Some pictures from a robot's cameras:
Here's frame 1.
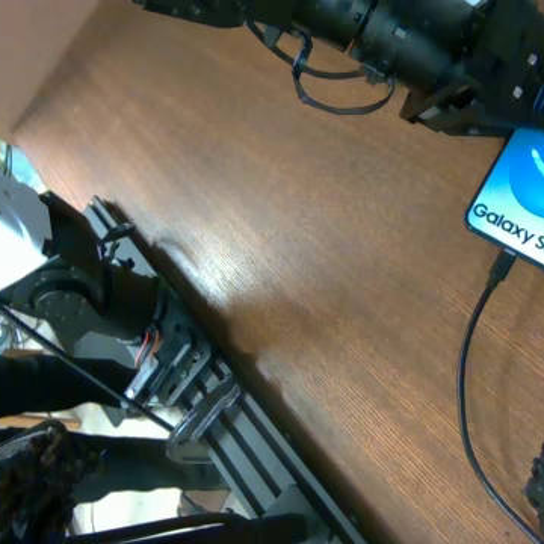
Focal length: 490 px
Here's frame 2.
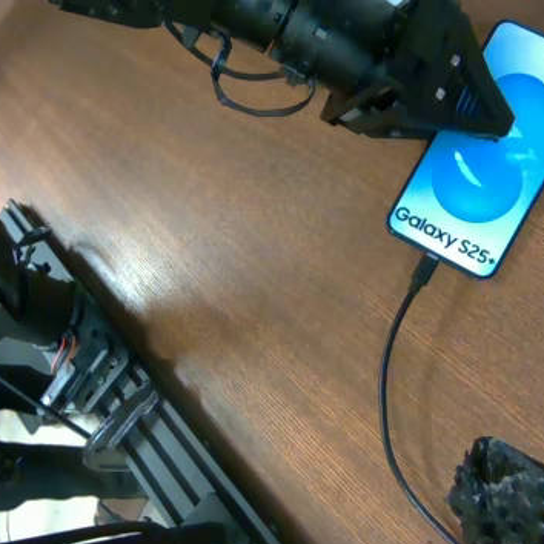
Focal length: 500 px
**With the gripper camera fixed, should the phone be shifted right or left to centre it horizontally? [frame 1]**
left

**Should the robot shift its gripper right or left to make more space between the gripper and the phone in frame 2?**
left

